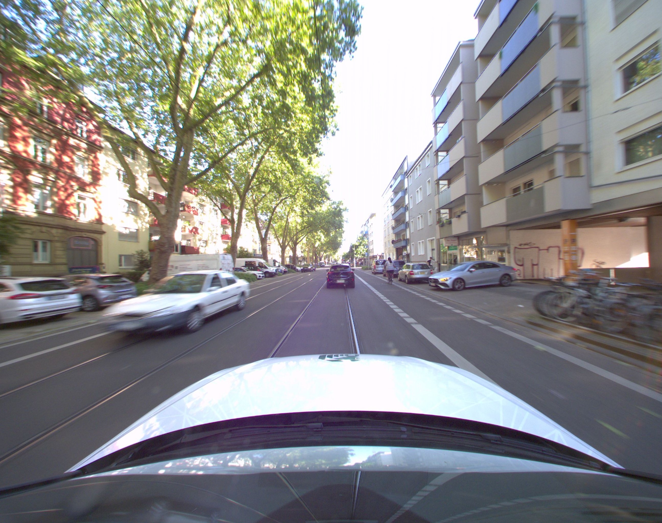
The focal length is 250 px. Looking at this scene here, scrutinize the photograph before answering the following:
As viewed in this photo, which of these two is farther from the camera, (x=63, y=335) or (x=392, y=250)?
(x=392, y=250)

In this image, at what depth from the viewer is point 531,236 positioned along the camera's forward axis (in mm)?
15840

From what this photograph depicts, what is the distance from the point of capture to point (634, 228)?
16.0 metres

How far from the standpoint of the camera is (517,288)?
11791mm

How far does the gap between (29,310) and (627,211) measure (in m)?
21.5

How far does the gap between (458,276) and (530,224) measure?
598 cm

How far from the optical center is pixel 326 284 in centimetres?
1739

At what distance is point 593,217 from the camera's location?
38.7 ft

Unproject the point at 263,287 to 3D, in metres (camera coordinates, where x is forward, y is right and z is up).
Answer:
(16.98, -4.96, -1.88)

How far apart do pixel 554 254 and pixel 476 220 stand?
200 inches

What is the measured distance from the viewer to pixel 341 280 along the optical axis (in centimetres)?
1406

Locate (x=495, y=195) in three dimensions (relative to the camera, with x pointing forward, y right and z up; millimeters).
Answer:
(16078, 10362, 4143)

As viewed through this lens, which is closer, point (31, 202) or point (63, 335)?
point (63, 335)

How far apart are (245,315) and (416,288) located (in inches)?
415

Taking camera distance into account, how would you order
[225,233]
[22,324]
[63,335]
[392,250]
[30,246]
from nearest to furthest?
[63,335] < [22,324] < [30,246] < [225,233] < [392,250]

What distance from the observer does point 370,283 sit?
17.7 m

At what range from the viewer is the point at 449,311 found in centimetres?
790

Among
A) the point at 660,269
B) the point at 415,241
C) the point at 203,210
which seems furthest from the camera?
the point at 203,210

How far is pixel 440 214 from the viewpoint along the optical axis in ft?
77.9

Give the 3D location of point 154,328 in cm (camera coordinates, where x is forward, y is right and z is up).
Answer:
(536, -393, -147)

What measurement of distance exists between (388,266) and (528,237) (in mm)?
8959

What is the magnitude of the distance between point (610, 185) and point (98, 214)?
112ft

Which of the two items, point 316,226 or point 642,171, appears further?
point 316,226
